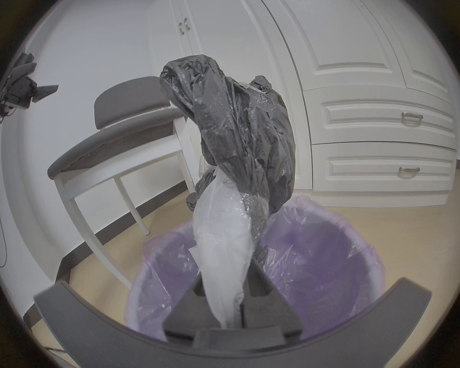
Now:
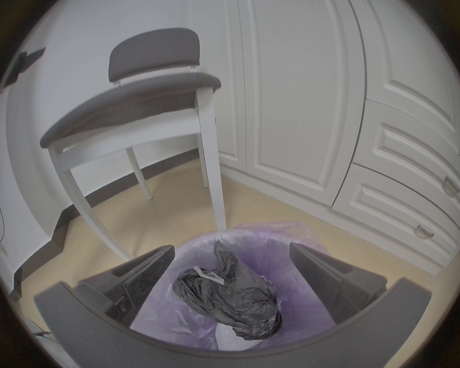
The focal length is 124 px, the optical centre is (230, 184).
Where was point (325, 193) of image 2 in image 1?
[302, 179]
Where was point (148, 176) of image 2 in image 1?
[144, 215]
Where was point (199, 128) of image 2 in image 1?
[180, 146]
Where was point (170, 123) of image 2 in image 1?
[159, 146]
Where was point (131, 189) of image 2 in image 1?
[129, 229]
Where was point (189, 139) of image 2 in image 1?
[174, 174]
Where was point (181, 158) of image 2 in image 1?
[170, 193]
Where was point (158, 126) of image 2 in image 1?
[151, 149]
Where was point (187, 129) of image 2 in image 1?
[172, 149]
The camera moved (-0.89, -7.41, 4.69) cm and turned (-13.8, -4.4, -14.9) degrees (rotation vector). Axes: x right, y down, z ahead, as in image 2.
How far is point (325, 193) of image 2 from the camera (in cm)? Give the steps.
Same point in image 1: (302, 179)
Lens distortion: too large to triangulate
Depth ≈ 37.0 cm
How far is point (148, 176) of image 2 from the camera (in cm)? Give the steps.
Same point in image 1: (144, 215)
Lens distortion: too large to triangulate
Depth ≈ 80.4 cm
